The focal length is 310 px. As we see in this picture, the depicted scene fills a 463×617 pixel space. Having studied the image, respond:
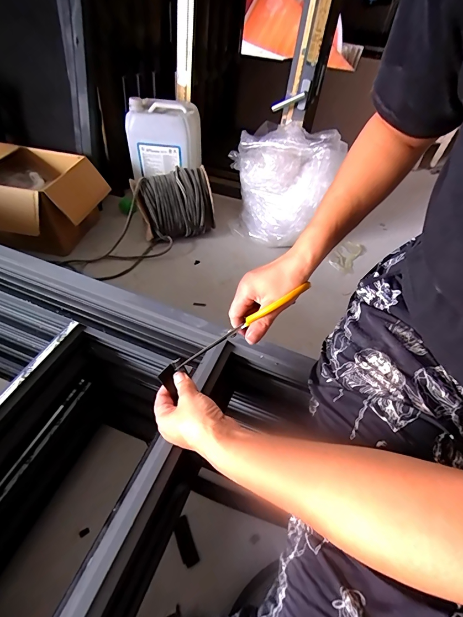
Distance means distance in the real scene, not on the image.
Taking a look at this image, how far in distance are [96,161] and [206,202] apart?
1.782ft

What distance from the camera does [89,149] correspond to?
1.29m

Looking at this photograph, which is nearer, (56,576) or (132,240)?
(56,576)

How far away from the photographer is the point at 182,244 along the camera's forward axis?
1324 mm

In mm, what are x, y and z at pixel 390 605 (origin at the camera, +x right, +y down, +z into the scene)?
(104, 194, 205)

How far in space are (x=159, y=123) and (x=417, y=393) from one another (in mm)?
1339

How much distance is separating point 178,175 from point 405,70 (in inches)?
41.69

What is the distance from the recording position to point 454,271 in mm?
232

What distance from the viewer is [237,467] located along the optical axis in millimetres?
266

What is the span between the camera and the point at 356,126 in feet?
6.61

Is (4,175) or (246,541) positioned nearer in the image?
(246,541)

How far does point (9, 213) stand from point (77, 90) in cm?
51.2

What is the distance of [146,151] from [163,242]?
1.252 ft

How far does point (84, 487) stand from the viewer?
2.277ft

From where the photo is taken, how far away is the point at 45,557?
0.62m

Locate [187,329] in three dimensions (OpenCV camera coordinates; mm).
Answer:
(-76, 36, 539)

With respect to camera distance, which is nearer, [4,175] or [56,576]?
[56,576]

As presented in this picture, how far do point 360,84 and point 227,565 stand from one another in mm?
2483

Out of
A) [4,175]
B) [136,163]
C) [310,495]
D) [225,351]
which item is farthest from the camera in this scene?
[136,163]

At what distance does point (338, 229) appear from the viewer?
1.317ft

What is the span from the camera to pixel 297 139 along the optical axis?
1079mm

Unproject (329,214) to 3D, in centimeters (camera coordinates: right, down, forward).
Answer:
(12.1, -11.6, 38.7)

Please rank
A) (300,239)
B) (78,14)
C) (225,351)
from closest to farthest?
1. (300,239)
2. (225,351)
3. (78,14)
